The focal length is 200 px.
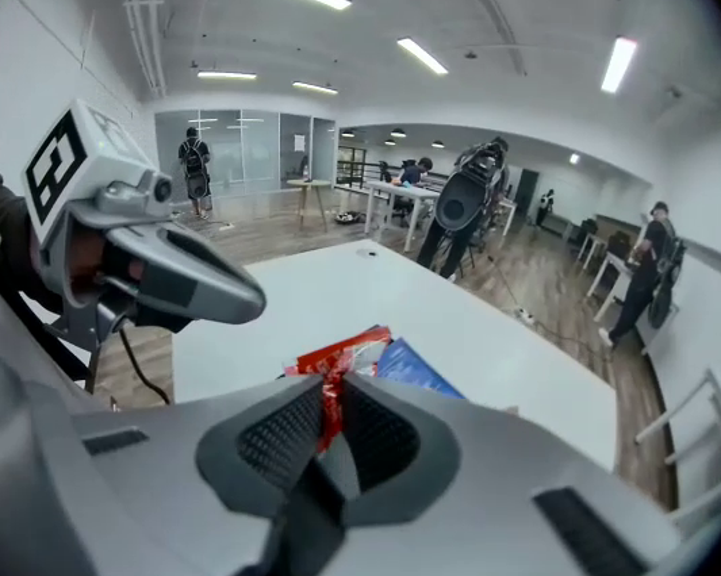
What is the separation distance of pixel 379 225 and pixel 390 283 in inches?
116.00

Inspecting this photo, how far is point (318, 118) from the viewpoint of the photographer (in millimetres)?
4196

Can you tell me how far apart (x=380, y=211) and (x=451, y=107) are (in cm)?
268.1

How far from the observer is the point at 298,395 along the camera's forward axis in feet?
0.27

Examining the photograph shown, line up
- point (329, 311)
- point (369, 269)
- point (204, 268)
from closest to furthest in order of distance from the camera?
point (204, 268) < point (329, 311) < point (369, 269)

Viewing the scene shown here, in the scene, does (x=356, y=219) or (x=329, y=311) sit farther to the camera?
(x=356, y=219)

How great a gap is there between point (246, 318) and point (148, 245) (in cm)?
7.3

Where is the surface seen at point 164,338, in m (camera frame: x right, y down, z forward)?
(-1.276, 0.363, 0.982)

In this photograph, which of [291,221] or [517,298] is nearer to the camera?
[517,298]

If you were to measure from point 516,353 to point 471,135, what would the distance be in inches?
194.73

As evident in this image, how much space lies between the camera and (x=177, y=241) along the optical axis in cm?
11.1

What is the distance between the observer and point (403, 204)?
124.08 inches

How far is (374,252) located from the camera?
2.006 feet

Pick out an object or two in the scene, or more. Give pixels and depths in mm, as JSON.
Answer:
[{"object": "red packet", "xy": [337, 368], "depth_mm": 114}]

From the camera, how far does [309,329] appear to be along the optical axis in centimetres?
32.1

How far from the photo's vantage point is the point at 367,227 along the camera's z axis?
294.5 cm

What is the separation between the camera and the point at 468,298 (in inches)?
18.21

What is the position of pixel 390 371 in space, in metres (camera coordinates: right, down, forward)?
(0.028, 0.075, 0.180)
